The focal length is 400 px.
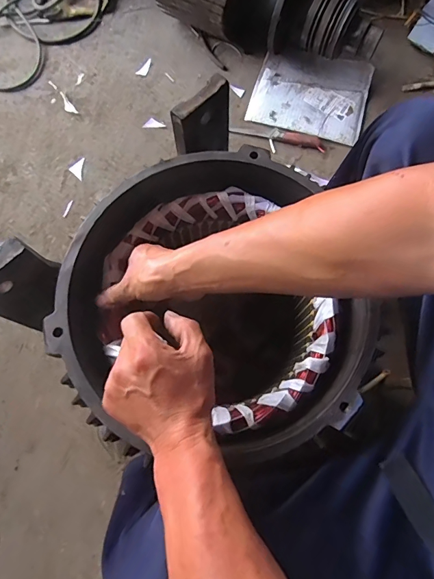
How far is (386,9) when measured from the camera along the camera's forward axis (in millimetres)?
1069

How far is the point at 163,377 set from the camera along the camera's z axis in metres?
0.332

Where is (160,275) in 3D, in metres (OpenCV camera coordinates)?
(-0.059, -0.016, 0.418)

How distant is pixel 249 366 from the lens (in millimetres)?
859

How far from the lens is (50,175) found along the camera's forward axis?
38.01 inches

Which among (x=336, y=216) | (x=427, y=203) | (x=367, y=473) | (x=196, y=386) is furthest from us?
(x=367, y=473)

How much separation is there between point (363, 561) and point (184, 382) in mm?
211

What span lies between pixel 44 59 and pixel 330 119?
2.578ft

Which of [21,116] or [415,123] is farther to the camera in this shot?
[21,116]

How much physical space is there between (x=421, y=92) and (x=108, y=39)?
86.7 centimetres

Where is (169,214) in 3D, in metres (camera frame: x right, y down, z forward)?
(-0.062, -0.100, 0.522)

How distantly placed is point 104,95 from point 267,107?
43.5cm

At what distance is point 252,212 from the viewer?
0.526 meters

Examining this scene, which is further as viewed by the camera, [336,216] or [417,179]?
[336,216]

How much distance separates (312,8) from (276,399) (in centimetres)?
92.6

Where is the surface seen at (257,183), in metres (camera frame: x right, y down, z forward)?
(0.052, -0.138, 0.504)

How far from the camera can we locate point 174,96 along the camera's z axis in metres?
1.020

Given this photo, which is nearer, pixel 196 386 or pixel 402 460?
pixel 196 386

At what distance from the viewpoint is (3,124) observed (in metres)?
0.999

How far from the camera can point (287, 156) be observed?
0.980m

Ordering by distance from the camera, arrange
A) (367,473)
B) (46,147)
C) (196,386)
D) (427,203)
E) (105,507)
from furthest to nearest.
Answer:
1. (46,147)
2. (105,507)
3. (367,473)
4. (196,386)
5. (427,203)

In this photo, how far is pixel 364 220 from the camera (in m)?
0.285

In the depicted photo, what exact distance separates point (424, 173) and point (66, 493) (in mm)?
823
